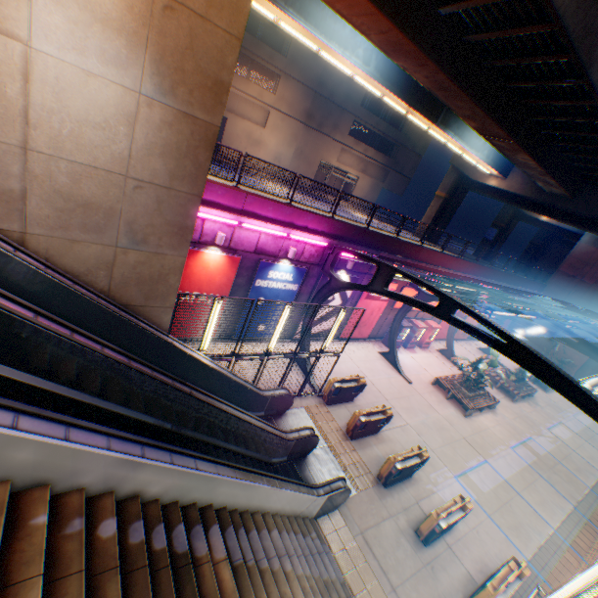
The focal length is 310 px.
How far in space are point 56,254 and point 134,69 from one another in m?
3.82

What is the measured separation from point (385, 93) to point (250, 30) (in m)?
17.0

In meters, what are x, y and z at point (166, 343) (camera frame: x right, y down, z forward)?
(-3.44, 1.15, 8.18)

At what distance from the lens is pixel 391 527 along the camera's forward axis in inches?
401

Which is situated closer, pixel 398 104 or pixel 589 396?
pixel 589 396

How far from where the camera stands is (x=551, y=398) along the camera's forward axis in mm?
25360

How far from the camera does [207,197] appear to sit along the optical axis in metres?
11.4

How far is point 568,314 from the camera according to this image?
1856 centimetres

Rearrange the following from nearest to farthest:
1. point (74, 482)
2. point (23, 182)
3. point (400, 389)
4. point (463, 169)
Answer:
point (74, 482) < point (23, 182) < point (400, 389) < point (463, 169)

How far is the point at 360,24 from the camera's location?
37.4 feet

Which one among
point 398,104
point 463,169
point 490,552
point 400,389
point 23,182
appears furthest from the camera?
point 463,169

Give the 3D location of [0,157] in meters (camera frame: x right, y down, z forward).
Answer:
(-4.93, -2.34, 5.25)

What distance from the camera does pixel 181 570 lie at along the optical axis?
4.49 metres

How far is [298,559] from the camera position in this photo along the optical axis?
7.00m

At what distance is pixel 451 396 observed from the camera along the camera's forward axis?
19042 mm

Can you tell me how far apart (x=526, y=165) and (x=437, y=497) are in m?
20.2

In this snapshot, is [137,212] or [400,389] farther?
[400,389]

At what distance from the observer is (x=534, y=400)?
23715 mm

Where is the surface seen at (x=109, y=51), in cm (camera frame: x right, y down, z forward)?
(-310, -404, 519)

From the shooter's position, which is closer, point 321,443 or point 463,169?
point 321,443

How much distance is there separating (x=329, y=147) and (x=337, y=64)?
19.4m

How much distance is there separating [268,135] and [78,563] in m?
34.0

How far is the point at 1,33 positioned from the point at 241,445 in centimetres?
948
